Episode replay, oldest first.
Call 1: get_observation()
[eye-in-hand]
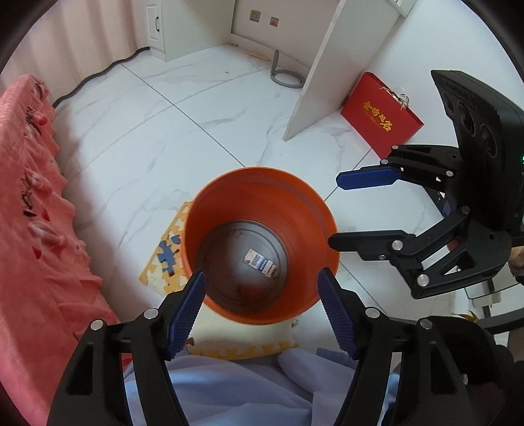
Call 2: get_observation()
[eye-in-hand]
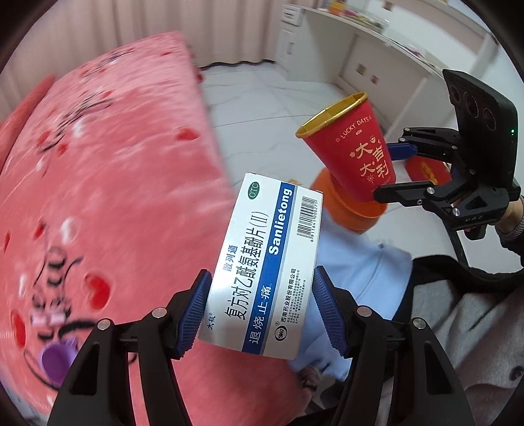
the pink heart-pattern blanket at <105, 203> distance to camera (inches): 9.4
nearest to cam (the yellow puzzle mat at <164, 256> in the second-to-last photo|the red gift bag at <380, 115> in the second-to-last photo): yellow puzzle mat
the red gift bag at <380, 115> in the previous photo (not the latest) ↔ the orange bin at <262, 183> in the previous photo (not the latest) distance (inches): 31.9
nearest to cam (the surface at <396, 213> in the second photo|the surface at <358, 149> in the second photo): surface at <358, 149> in the second photo
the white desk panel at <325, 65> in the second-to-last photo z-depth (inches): 18.1
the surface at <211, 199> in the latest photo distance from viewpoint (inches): 11.3
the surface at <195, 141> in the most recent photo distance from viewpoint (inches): 12.8
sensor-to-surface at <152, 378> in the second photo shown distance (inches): 1.6
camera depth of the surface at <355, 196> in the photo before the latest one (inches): 29.7
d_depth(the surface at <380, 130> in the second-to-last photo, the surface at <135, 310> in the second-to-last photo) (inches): 11.1
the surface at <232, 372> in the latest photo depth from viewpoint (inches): 7.2
